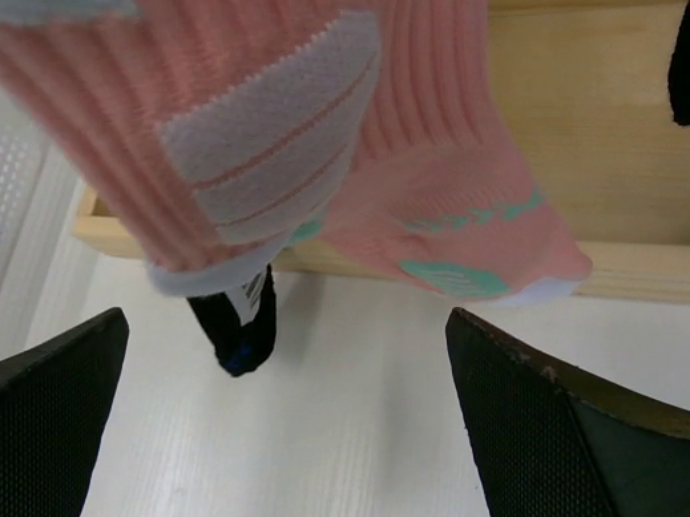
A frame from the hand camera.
Q: How far should you strafe to line up with the black sock @ (237,318)?
A: Around 0.029 m left.
Q: Robot, how far forward along the tool axis is the black sock @ (237,318) from your fingertips?
A: Something like 0.075 m.
